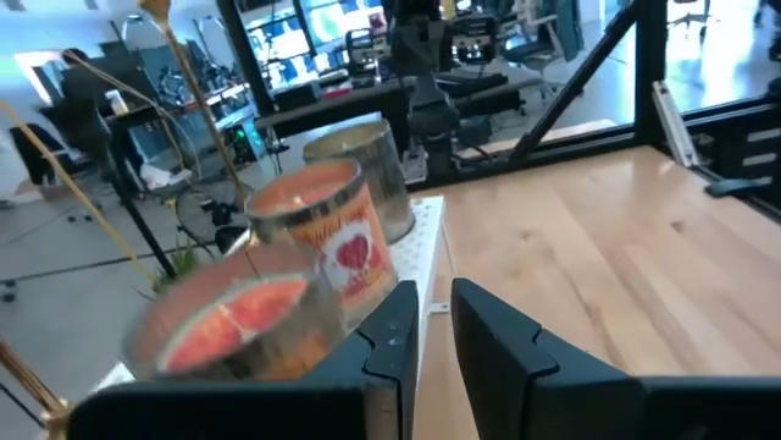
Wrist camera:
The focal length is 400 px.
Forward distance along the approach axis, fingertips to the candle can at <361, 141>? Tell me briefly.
Roughly 23.4 centimetres ahead of the tips.
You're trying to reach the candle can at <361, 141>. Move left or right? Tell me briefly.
The candle can at <361, 141>? left.
